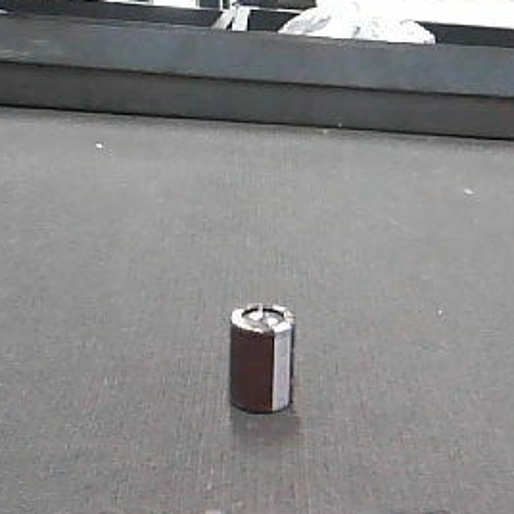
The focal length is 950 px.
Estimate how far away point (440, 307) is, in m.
0.548
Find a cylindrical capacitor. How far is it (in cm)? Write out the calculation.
Pixel: (263, 361)
Edge pixels: (261, 305), (261, 413)
Apparent size = 413 − 305 = 108 px
True size ≈ 4.8 cm
Depth = focal length × true size ÷ apparent size = 950 × 4.8 ÷ 108 = 42.2 cm
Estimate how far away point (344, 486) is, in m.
0.382
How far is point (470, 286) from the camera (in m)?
0.580
